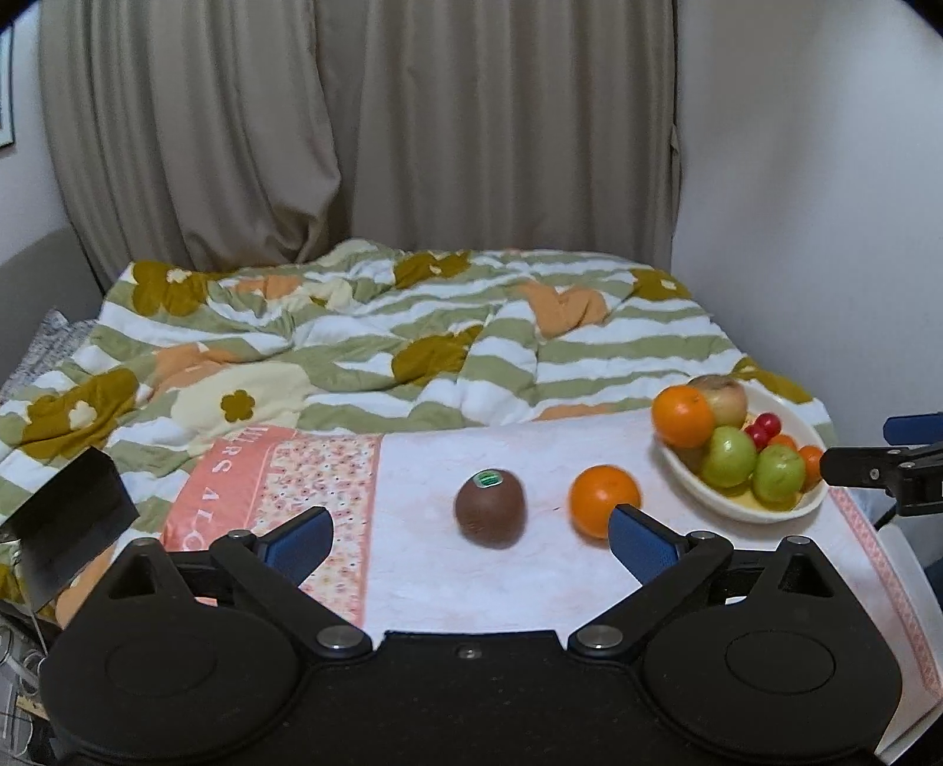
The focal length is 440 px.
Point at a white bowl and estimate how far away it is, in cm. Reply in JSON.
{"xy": [761, 400], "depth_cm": 42.3}
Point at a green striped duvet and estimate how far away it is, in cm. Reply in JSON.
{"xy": [371, 339], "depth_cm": 89.1}
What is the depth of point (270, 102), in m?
0.940
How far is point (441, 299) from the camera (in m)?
1.047
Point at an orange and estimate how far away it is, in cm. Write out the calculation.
Location: (600, 488)
Opposite edges: (573, 524), (628, 474)
Apparent span = sqrt((628 - 573)^2 + (524 - 474)^2) = 74 px
Real span: about 5.7 cm
Depth = focal length * real span / apparent span = 440 * 5.7 / 74 = 33.9 cm
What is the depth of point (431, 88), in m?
1.078
